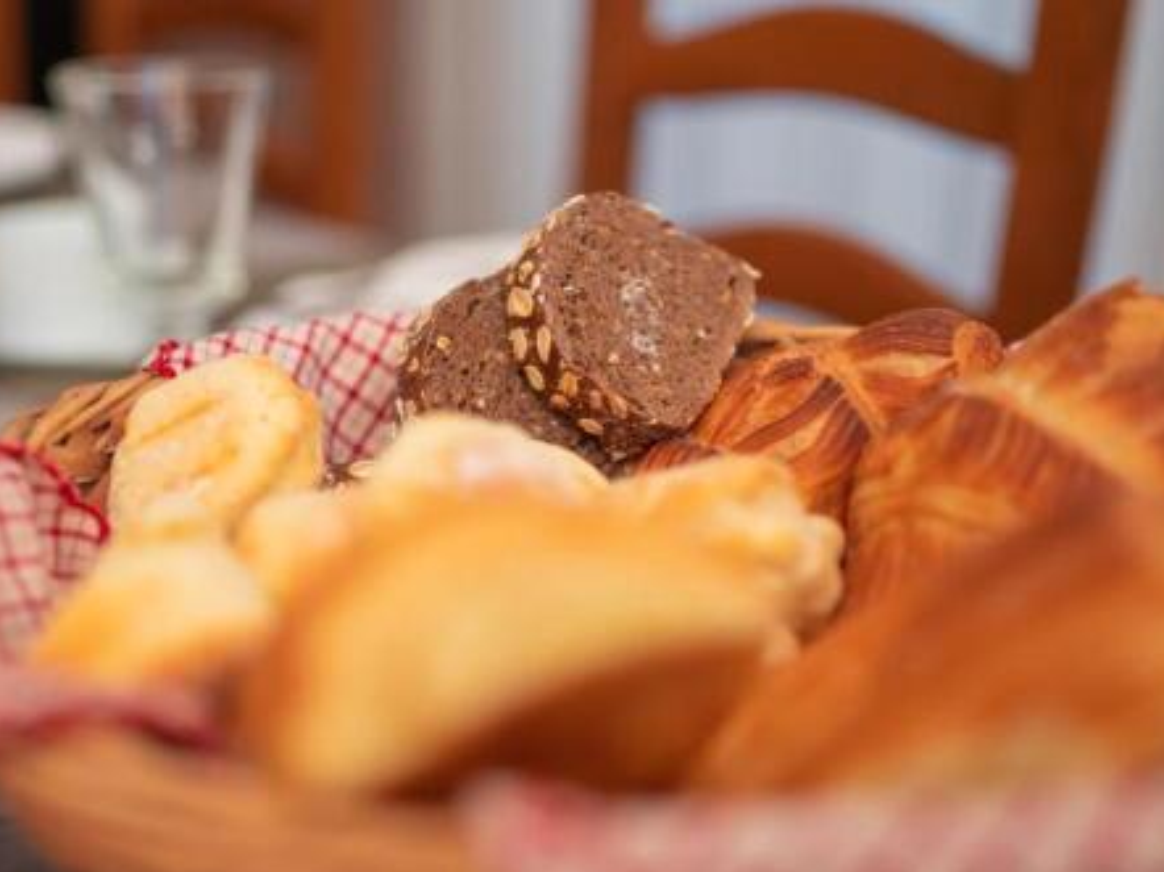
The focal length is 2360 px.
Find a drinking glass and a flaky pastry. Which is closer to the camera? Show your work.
Drinking glass: at (169, 172), depth ≈ 90.7 cm
Flaky pastry: at (506, 652), depth ≈ 45.3 cm
Comparison: 45.3 < 90.7
Answer: flaky pastry
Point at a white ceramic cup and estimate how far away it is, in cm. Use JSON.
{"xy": [51, 288], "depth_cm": 87.8}
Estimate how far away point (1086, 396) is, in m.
0.571
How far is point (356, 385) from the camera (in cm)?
68.2
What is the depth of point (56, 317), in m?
0.869
